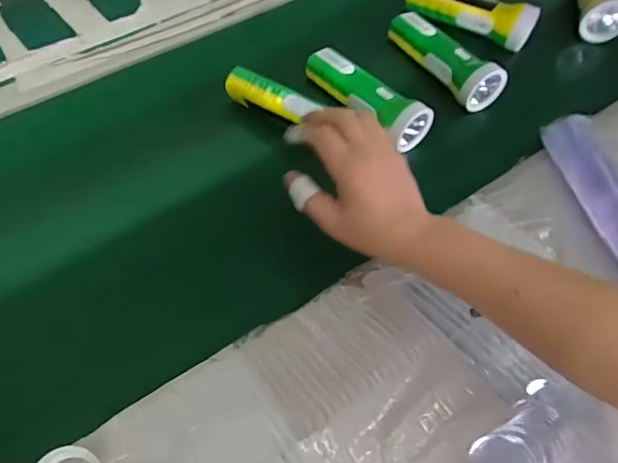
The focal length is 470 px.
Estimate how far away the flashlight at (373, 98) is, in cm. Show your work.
Endpoints: (314, 52), (423, 139)
True size ≈ 16.2 cm
Size in pixels = √((423 − 314)² + (139 − 52)²) = 139 px
Distance from the camera = focal length × true size / size in pixels = 470 × 16.2 / 139 = 54.8 cm
